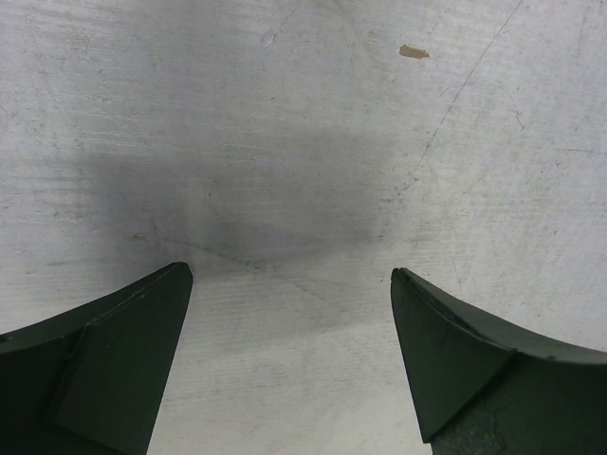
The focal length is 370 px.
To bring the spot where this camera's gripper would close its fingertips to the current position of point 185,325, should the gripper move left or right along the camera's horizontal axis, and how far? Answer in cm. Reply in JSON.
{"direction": "left", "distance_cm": 4.7}

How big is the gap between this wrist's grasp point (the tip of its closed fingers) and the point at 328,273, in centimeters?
3.1

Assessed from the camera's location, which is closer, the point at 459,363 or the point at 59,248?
the point at 459,363

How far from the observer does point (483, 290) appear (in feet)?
0.698

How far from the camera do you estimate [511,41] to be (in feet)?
0.478

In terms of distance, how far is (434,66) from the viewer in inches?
5.59

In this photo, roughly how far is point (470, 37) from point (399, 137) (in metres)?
0.045

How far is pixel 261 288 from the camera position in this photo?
6.64 inches

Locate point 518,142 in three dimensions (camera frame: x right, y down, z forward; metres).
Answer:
(0.100, -0.041, 0.170)

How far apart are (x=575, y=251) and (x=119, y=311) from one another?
0.802 ft

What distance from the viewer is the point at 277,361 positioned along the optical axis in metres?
0.194

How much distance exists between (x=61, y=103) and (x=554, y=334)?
1.014ft

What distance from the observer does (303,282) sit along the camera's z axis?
0.174 m

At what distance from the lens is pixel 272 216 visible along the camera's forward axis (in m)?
0.153

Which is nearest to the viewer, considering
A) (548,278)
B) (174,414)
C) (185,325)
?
(185,325)

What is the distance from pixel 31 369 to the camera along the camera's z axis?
6.5 centimetres

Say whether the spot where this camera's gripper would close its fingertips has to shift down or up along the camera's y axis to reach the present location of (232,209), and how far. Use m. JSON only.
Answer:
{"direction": "up", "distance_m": 0.026}

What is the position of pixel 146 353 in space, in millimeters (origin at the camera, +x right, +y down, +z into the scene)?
(-46, 36, 111)

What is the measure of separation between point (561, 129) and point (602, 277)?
12.7 cm

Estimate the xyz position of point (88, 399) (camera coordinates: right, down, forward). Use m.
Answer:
(-0.047, 0.037, 0.081)

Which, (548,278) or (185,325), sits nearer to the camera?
(185,325)

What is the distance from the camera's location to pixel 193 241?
0.149 meters

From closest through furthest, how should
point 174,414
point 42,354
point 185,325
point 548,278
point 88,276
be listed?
1. point 42,354
2. point 88,276
3. point 185,325
4. point 174,414
5. point 548,278

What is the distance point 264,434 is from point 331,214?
146 mm

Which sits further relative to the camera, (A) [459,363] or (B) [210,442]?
(B) [210,442]

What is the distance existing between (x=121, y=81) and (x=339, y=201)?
9.0 centimetres

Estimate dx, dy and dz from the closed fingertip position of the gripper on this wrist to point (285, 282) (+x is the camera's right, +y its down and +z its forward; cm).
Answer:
(-0.3, 0.6, 2.1)
